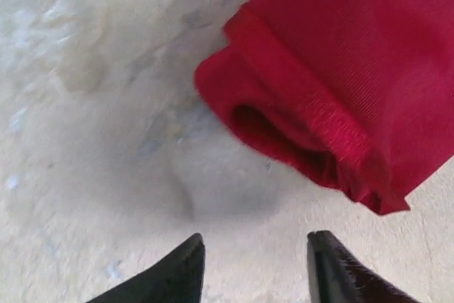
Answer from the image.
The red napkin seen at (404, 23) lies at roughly 9.6 centimeters from the camera.
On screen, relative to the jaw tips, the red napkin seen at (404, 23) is higher.
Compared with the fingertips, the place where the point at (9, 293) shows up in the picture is lower.
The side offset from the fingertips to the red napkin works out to 3.5 centimeters right.
